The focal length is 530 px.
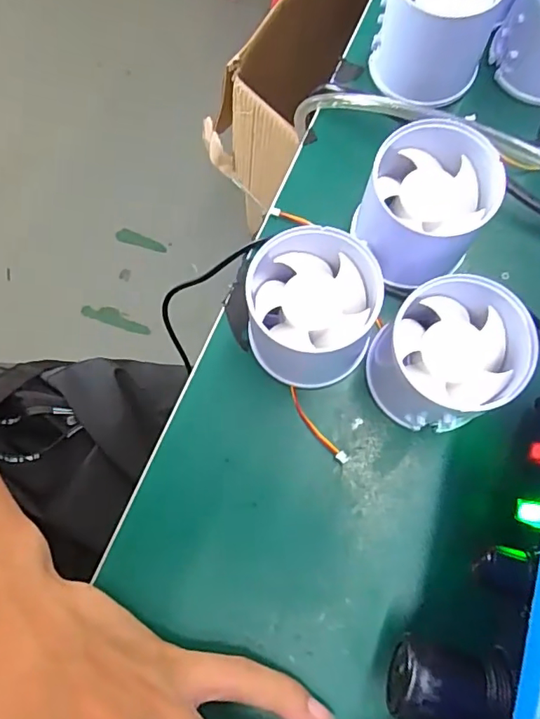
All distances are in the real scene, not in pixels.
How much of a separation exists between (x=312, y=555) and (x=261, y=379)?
0.263 ft

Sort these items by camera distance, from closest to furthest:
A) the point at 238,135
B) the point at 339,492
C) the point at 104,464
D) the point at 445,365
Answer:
1. the point at 445,365
2. the point at 339,492
3. the point at 104,464
4. the point at 238,135

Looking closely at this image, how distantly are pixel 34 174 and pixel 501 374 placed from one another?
1.861 metres

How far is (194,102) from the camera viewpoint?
154.2 centimetres

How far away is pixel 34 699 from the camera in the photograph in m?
0.172

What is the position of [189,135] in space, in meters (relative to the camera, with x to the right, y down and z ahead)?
(-0.249, -0.696, 1.635)

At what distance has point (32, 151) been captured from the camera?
1697 millimetres

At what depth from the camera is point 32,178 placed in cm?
173.5

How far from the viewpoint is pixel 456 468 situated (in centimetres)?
22.9

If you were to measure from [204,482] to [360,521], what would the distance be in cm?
7.0

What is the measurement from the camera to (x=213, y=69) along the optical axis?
1.447 metres

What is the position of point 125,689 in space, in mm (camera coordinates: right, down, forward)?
(-50, 115, 183)

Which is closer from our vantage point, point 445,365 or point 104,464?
point 445,365

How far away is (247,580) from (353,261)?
0.463 ft

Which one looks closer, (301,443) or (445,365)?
(445,365)

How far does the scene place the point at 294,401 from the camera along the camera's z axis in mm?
241

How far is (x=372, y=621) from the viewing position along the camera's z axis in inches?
8.54

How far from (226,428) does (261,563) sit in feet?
0.198

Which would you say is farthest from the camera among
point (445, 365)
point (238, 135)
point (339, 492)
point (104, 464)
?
point (238, 135)

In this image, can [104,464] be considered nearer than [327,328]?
No

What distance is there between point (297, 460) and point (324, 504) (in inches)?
0.88

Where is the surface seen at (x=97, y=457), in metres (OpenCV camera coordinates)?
(-0.124, 0.071, 0.378)

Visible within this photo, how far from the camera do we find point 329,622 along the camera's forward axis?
217 mm
